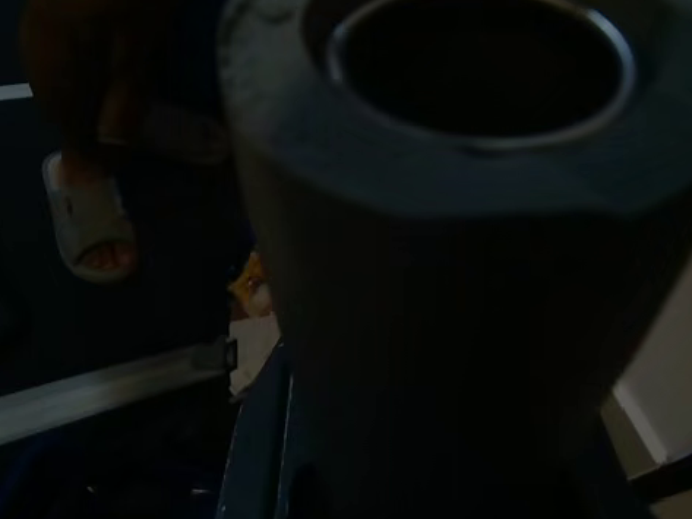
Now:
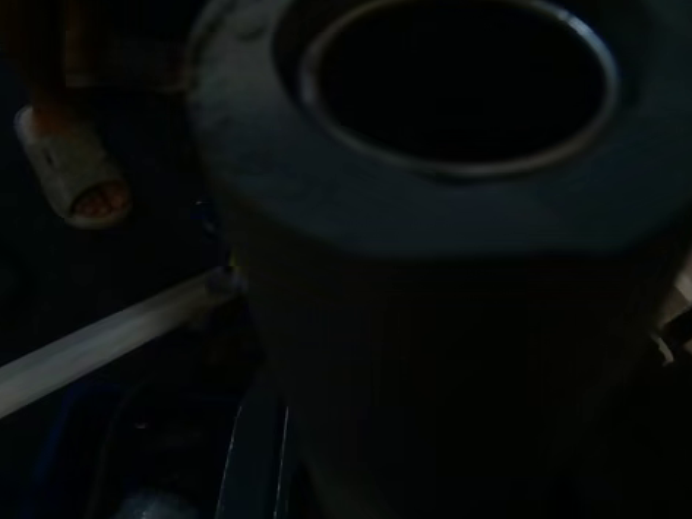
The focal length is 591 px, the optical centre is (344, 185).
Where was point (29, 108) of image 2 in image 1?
[59, 155]
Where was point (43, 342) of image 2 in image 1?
[21, 387]
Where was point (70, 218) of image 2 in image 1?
[75, 267]
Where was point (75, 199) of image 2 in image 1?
[84, 250]
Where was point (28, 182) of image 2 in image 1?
[43, 225]
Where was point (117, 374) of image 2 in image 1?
[86, 434]
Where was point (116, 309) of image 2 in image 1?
[99, 366]
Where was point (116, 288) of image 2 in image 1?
[103, 345]
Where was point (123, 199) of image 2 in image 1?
[129, 259]
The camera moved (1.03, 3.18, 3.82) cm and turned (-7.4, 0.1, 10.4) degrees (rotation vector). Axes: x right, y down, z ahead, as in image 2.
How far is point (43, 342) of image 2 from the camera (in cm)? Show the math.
In image 1: (21, 387)
Lens distortion: small
With the camera's turn undone = (21, 387) rotated by (7.4, -0.1, -10.4) degrees = (66, 358)
Parallax in x = 66 − 43 = 23 px
Pixels from centre = 66 − 344 = -278 px
Depth = (focal length × move right − pixels from centre × move ahead) ÷ parallax = (591 × 1.03 − (-278) × 3.82) ÷ 23 = (608.73 − (-1061.96)) ÷ 23 = 1670.69 ÷ 23 = 72.6 cm
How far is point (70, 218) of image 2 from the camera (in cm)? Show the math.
In image 1: (75, 267)
Lens distortion: small
With the camera's turn undone = (75, 267) rotated by (7.4, -0.1, -10.4) degrees = (90, 237)
Parallax in x = 90 − 70 = 20 px
Pixels from centre = 90 − 344 = -254 px
Depth = (focal length × move right − pixels from centre × move ahead) ÷ parallax = (591 × 1.03 − (-254) × 3.82) ÷ 20 = (608.73 − (-970.28)) ÷ 20 = 1579.01 ÷ 20 = 79.0 cm
